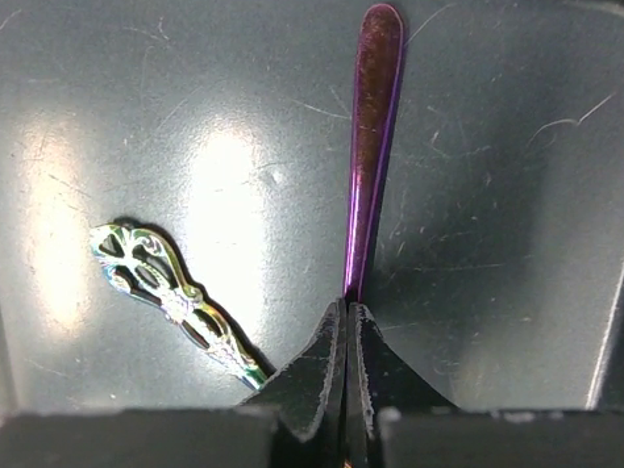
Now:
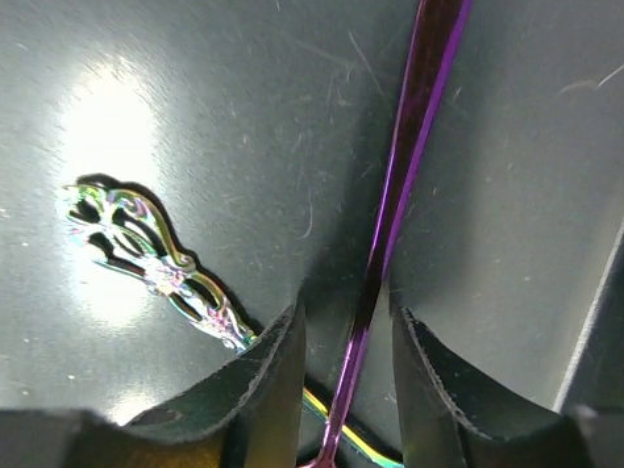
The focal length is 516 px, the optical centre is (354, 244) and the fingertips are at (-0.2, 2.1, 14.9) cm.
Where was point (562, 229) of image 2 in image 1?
[559, 268]
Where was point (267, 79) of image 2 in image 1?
[263, 131]
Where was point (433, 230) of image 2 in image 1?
[424, 268]
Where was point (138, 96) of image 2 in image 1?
[160, 150]
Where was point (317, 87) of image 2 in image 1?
[306, 136]
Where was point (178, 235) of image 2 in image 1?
[188, 270]
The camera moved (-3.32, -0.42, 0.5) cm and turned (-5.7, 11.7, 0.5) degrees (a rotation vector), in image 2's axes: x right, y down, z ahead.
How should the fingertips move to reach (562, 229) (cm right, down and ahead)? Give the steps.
Same point in image 1: (559, 268)
Lens distortion: small
With the camera's turn undone = (559, 268) rotated by (5.7, -11.7, -0.5) degrees = (445, 215)
Disparity in x = 445 - 562 = -117 px
Pixels from centre = 445 - 354 = 91 px
Depth = (focal length · move right - pixels from centre · move ahead) / disparity = (516 · (-3.32) - 91 · 0.5) / (-117) = (-1713.12 - 45.5) / (-117) = -1758.62 / (-117) = 15.0 cm
Right of the camera = (x - centre x) · depth / focal length = (562 - 354) · 15.0 / 516 = 6.0 cm
Down from the camera = (y - centre y) · depth / focal length = (229 - 244) · 15.0 / 516 = -0.4 cm
Offset = (right, down, depth) - fingertips = (6.0, -0.4, 15.0) - (-0.2, 2.1, 14.9) = (6.2, -2.5, 0.1) cm
Between the fingers? no
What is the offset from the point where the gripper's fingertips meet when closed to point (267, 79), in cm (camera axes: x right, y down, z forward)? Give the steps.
Same point in image 1: (263, 131)
Lens distortion: small
With the camera's turn undone = (263, 131) rotated by (5.7, -11.7, -0.5) degrees = (143, 68)
Disparity in x = 143 - 267 = -124 px
Pixels from centre = 143 - 354 = -211 px
Depth = (focal length · move right - pixels from centre · move ahead) / disparity = (516 · (-3.32) - (-211) · 0.5) / (-124) = (-1713.12 - (-105.5)) / (-124) = -1607.62 / (-124) = 13.0 cm
Right of the camera = (x - centre x) · depth / focal length = (267 - 354) · 13.0 / 516 = -2.2 cm
Down from the camera = (y - centre y) · depth / focal length = (79 - 244) · 13.0 / 516 = -4.2 cm
Offset = (right, down, depth) - fingertips = (-2.2, -4.2, 13.0) - (-0.2, 2.1, 14.9) = (-2.0, -6.3, -1.9) cm
Between the fingers? no
